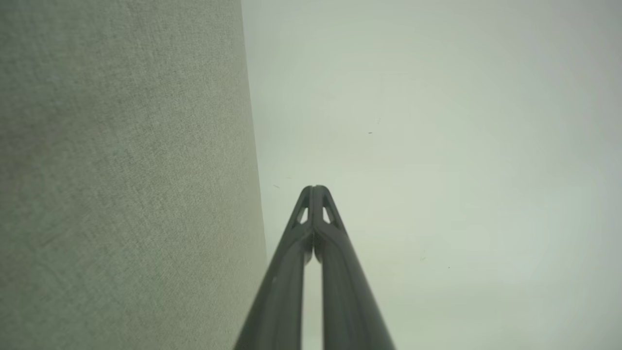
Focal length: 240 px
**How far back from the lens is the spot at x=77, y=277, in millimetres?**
107 mm

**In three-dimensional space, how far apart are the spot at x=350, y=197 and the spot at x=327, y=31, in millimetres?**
413 mm

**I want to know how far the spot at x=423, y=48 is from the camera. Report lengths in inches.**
18.2 in

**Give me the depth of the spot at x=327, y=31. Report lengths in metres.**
0.466 m

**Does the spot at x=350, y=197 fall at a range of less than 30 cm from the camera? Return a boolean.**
False

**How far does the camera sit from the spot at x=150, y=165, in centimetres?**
14.2 cm

